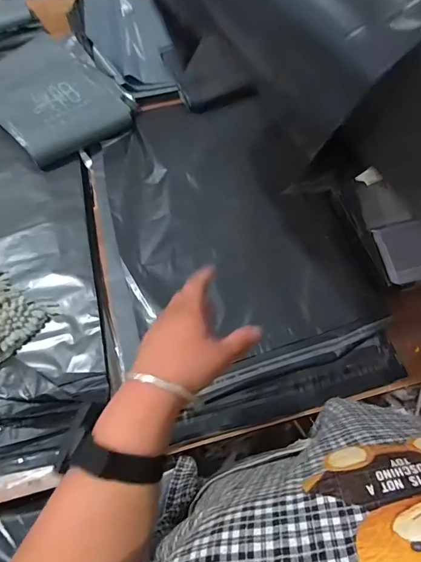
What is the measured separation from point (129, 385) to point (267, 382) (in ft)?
1.07

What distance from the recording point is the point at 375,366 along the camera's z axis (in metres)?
0.64

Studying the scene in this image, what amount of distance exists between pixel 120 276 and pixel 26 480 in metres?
0.34

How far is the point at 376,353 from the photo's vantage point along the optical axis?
64.2 cm

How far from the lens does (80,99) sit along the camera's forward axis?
2.756ft

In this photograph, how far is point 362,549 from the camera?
0.18 m

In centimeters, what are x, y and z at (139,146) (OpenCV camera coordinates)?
(-14.8, -28.3, 85.2)

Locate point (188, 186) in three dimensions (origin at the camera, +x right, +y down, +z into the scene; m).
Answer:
(-0.042, -0.185, 0.788)

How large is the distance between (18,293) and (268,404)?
442 mm

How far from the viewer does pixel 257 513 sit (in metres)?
0.22

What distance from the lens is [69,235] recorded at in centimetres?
73.9

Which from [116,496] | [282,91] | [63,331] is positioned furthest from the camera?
[63,331]

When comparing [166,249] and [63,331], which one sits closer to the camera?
[63,331]

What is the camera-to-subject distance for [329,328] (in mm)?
657

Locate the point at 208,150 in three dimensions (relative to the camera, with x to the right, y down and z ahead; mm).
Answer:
(-3, -266, 819)

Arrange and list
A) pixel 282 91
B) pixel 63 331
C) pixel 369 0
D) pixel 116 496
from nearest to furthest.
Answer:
pixel 369 0 < pixel 282 91 < pixel 116 496 < pixel 63 331

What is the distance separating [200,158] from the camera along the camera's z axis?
2.668 ft

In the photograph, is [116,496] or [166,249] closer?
[116,496]

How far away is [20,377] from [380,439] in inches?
20.43

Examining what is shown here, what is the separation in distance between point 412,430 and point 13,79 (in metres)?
0.94

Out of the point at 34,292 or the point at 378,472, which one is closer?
the point at 378,472

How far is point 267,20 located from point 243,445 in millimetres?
1380

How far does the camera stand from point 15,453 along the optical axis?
1.909 feet
